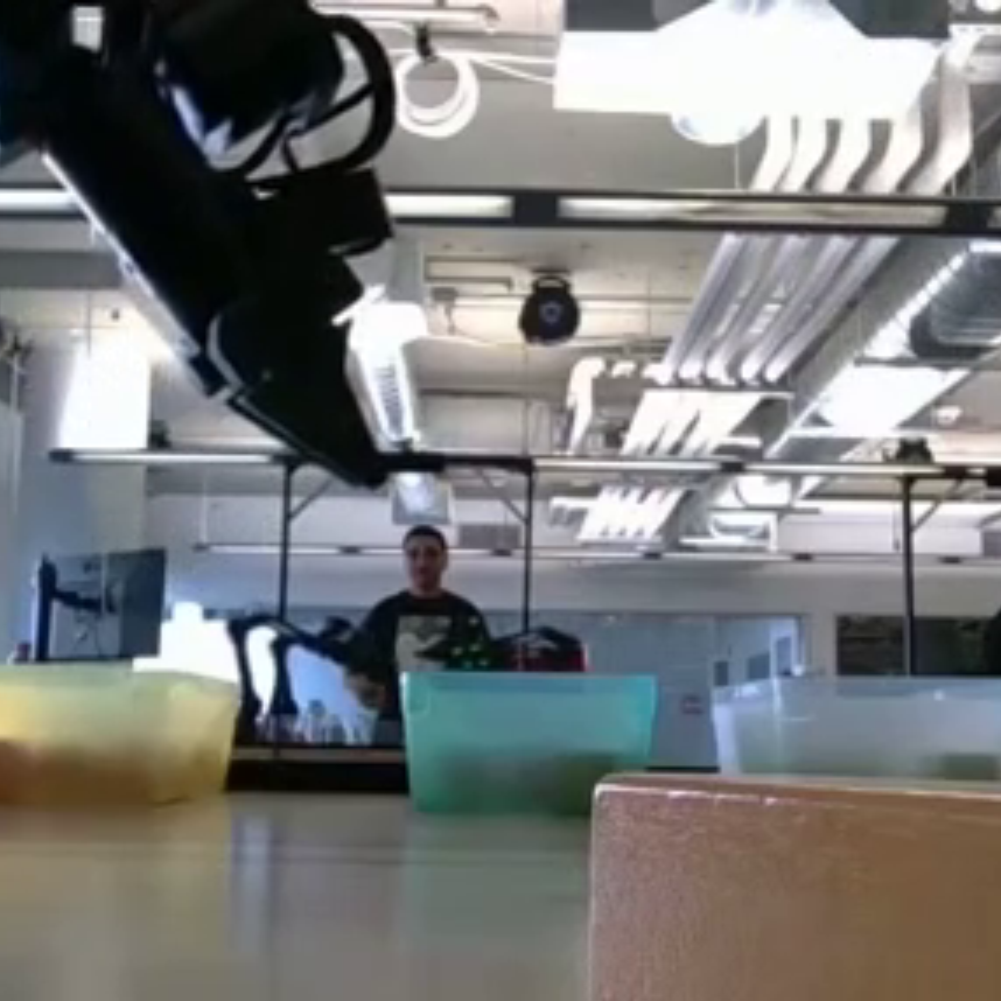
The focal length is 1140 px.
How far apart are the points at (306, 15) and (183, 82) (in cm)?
6.2
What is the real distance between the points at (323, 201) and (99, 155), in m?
0.09
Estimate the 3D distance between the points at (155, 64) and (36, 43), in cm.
5.4
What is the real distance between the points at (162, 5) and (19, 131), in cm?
8.5
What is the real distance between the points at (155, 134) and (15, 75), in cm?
6.9
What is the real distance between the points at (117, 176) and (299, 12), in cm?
11.2
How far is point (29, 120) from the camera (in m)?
0.46
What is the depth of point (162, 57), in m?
0.49
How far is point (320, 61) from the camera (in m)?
0.52
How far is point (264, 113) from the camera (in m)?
0.51
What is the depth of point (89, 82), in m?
0.47
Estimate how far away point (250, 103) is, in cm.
50.1
